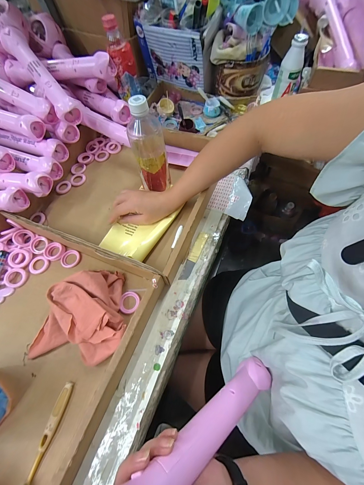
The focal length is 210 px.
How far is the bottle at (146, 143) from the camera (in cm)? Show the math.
Edges: (137, 94), (156, 191)
Real size ≈ 19.4 cm
Size in the image = √((156 - 137)² + (191 - 94)²) = 99 px
Depth = focal length × real size / size in the image = 210 × 19.4 / 99 = 41.2 cm
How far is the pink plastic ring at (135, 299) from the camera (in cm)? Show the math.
Edges: (129, 291), (129, 314)
Real size ≈ 4.1 cm
Size in the image = 314 - 291 = 23 px
Depth = focal length × real size / size in the image = 210 × 4.1 / 23 = 37.4 cm
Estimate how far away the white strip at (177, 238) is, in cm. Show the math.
Edges: (181, 225), (171, 248)
Real size ≈ 5.2 cm
Size in the image = √((181 - 171)² + (248 - 225)²) = 25 px
Depth = focal length × real size / size in the image = 210 × 5.2 / 25 = 43.7 cm
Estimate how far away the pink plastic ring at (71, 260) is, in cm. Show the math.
Edges: (60, 259), (80, 259)
Real size ≈ 4.1 cm
Size in the image = 80 - 60 = 20 px
Depth = focal length × real size / size in the image = 210 × 4.1 / 20 = 43.0 cm
